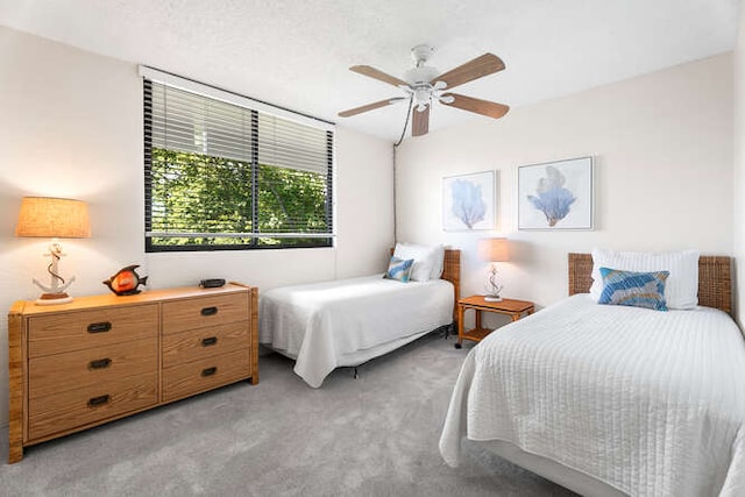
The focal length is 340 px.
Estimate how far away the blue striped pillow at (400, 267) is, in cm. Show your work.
Edges: (384, 274), (410, 279)
Physical size ~ 29.1 cm
Size in the image = sqrt((410 - 384)**2 + (279 - 274)**2) = 26 px
Depth = focal length * physical size / size in the image = 340 * 29.1 / 26 = 380.5 cm
